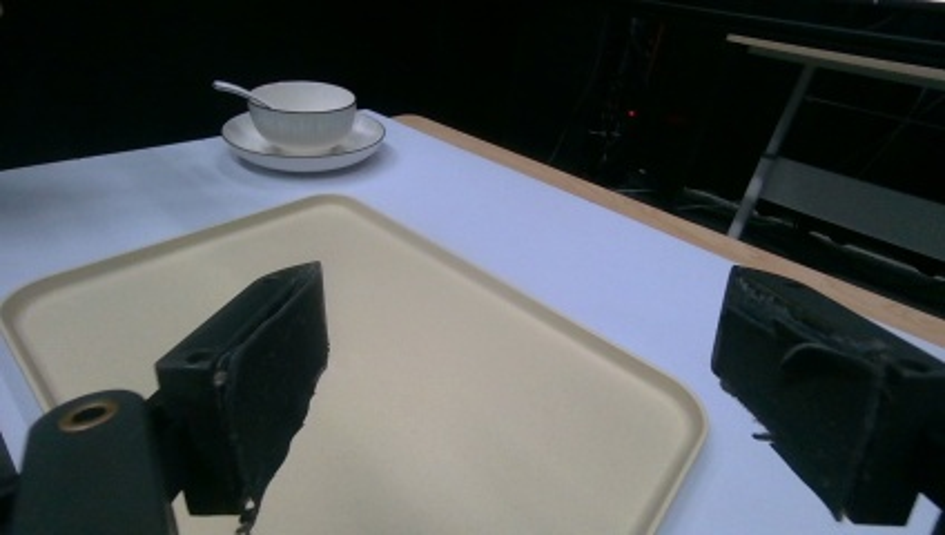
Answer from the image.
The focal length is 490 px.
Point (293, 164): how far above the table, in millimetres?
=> Its height is 17 mm.
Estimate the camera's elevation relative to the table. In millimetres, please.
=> The camera is at 216 mm.
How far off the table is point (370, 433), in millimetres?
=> Its height is 0 mm.
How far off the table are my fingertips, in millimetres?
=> The drop is 152 mm.
